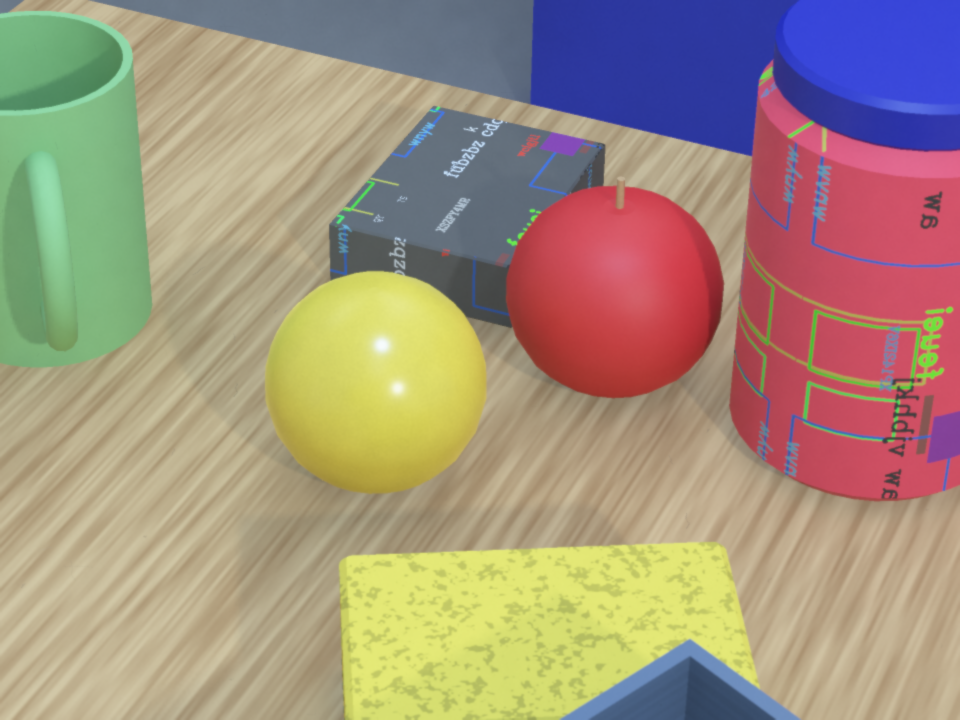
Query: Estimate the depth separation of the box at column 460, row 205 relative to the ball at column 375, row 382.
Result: Approximately 13 cm
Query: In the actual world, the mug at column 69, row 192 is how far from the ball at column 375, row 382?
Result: Approximately 13 cm
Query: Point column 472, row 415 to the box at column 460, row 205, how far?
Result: Approximately 13 cm
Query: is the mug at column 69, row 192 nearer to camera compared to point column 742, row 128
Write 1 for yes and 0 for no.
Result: 1
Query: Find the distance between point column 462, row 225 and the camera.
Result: Approximately 81 cm
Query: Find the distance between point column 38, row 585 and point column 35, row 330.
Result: Approximately 11 cm
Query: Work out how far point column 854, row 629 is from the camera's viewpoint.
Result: Approximately 69 cm
